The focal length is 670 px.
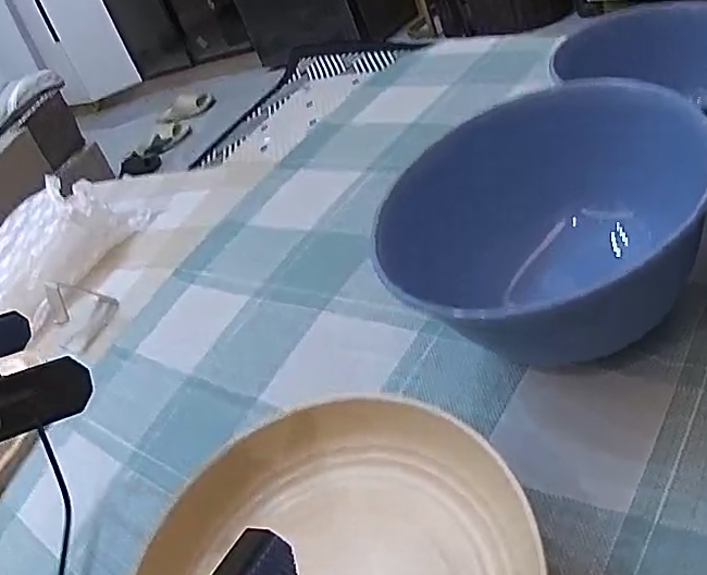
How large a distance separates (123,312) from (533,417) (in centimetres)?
53.7

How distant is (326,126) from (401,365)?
0.340 m

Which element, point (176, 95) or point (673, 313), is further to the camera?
point (176, 95)

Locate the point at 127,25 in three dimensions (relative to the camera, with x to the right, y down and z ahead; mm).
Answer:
(-991, -1075, 2523)

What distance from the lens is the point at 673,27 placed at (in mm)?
383

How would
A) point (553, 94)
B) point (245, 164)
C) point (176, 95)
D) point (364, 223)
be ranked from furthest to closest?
point (176, 95), point (245, 164), point (364, 223), point (553, 94)

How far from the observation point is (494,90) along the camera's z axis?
0.552 meters

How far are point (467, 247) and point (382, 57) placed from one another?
5.693 feet

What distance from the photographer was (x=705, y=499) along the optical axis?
22.1cm

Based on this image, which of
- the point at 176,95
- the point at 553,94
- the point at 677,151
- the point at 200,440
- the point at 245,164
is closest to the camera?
the point at 677,151

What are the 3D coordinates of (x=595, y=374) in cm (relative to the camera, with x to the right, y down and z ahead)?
(11.0, 3.9, 29.0)

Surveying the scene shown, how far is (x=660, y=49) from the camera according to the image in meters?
0.391

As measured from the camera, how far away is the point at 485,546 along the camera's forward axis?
0.781 ft

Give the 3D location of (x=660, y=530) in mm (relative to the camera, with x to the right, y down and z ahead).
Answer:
(113, 92, 220)

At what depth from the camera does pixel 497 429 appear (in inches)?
11.49

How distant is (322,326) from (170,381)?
4.44 inches

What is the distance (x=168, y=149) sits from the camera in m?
2.070

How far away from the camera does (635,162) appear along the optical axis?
0.302 m

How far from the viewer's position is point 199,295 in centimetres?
49.2

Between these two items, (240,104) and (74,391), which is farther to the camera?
(240,104)

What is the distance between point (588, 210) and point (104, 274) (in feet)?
2.103

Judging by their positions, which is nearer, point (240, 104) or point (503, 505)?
point (503, 505)

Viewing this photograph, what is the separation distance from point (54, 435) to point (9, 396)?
285 millimetres
